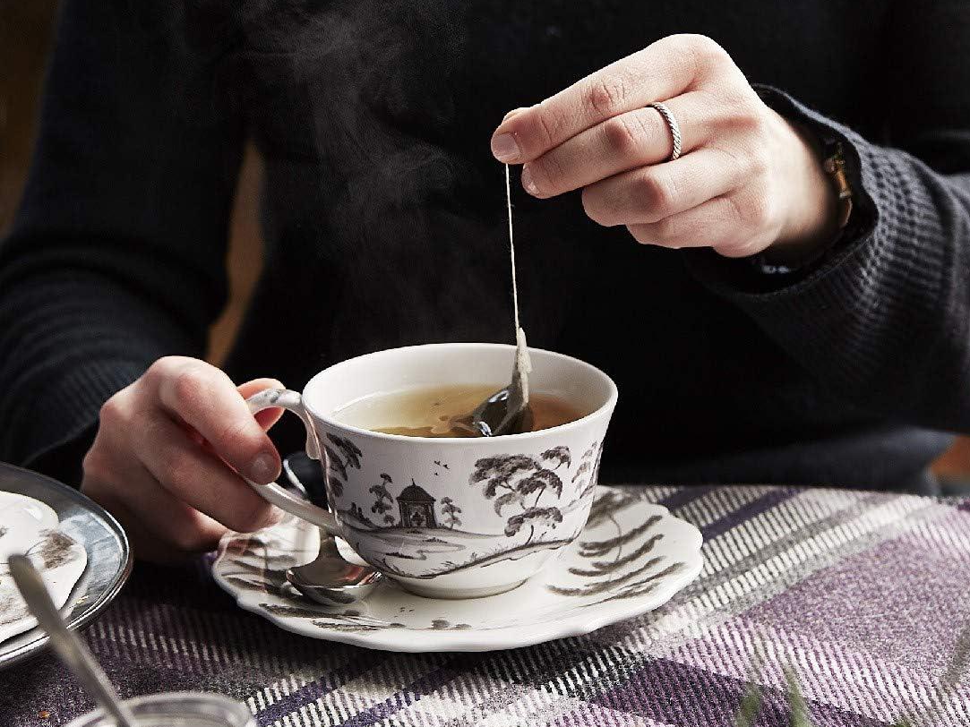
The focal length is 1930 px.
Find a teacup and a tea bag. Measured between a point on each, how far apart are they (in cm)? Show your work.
Teacup: pixel (448, 478), depth ≈ 66.0 cm
Tea bag: pixel (519, 333), depth ≈ 71.5 cm
Difference in the image plane ≈ 5.7 cm
Depth difference = 71.5 − 66.0 = 5.5 cm
Straight-line distance = √(difference in the image plane² + depth difference²) = √(5.7² + 5.5²) = 7.9 cm
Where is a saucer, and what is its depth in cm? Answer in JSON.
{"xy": [518, 616], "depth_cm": 67.4}
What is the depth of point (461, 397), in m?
0.74
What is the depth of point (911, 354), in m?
0.86
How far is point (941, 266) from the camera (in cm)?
83.4
